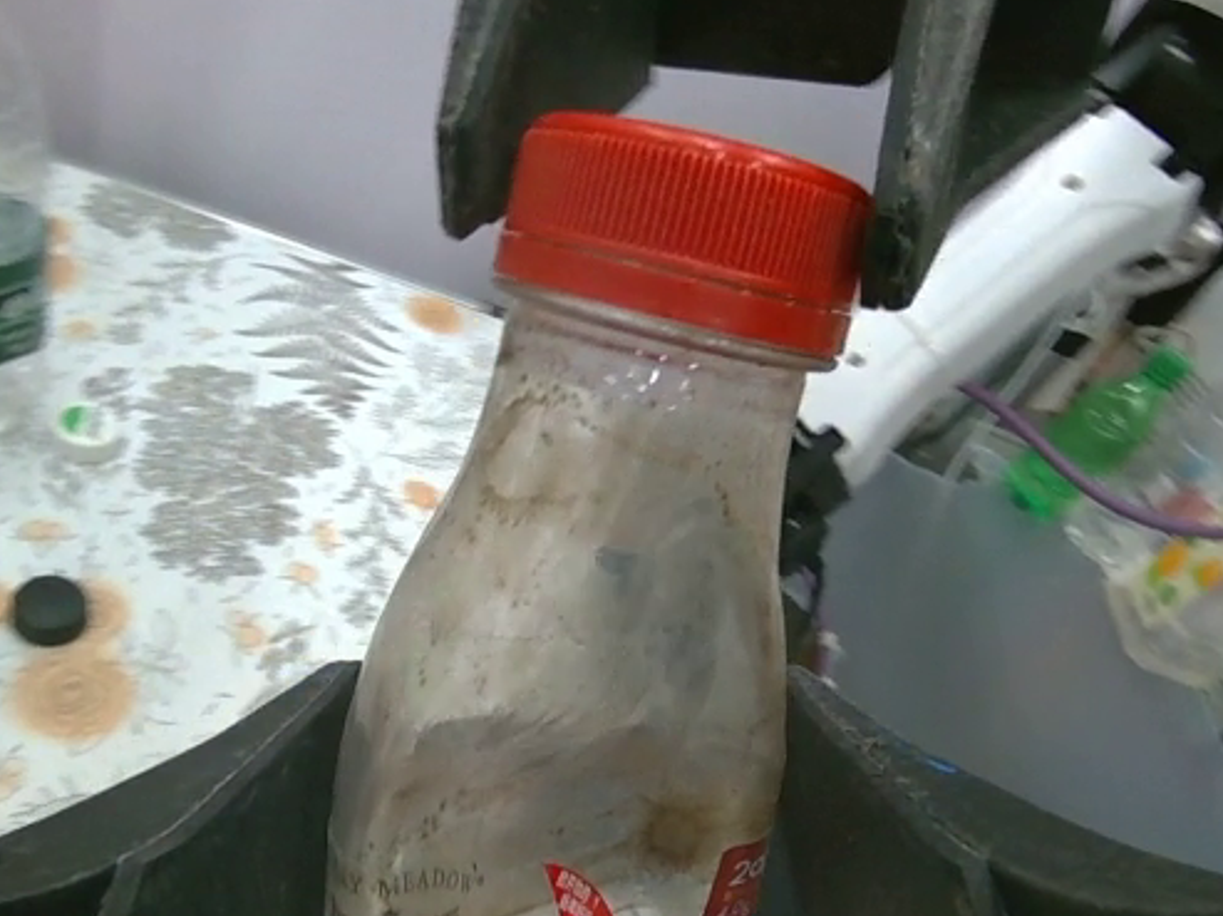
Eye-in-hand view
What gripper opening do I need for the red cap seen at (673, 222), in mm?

Maybe 16 mm.

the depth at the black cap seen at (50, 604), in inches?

Its depth is about 15.9 in.

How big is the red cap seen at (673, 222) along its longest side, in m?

I'd guess 0.035 m.

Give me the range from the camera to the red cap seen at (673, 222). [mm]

Approximately 89 mm.

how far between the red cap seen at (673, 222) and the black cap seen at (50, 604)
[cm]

I'd say 39.2 cm.

